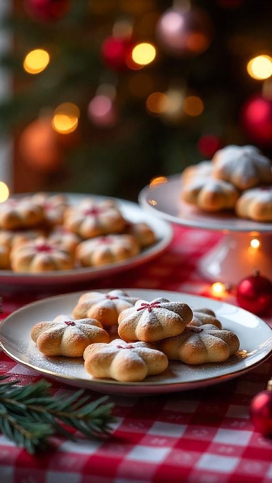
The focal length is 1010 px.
the stack of cookies at (135,336) distance to camera (meters) = 0.911
which farther pixel (238,256) vs the flower-shaped cookie at (124,360) = pixel (238,256)
point-to-point distance the stack of cookies at (135,336)–the flower-shaped cookie at (124,360) (meters) = 0.045
camera range to pixel (95,218) (meters) = 1.206
camera depth of pixel (239,157) (meters) = 1.182
